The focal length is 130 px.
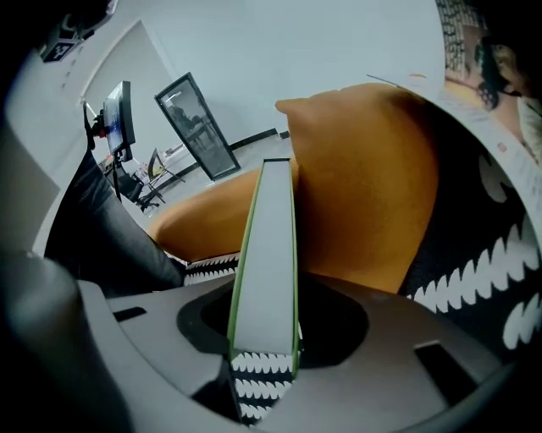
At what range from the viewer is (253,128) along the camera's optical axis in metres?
1.604

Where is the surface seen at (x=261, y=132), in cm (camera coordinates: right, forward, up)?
(-14.6, 165.2, 114.5)

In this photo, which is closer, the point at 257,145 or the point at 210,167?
the point at 210,167

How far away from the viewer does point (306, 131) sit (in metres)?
0.117

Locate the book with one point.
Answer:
(269, 246)

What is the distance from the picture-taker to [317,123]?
107mm

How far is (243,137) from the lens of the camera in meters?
1.684

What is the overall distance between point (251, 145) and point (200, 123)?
832 millimetres

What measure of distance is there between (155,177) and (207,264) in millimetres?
2621

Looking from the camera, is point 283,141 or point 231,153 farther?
point 283,141

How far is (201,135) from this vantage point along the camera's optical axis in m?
1.088

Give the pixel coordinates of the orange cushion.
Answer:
[363,186]

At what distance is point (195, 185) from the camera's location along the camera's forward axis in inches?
61.66

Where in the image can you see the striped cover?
(499, 278)

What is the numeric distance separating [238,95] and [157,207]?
6.574 feet

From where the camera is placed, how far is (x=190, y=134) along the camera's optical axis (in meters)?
1.063

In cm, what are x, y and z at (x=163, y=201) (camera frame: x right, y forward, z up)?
(-171.9, 167.1, 16.9)

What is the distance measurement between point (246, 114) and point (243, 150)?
49.0cm

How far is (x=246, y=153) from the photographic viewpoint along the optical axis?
1.595 m

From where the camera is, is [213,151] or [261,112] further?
[261,112]
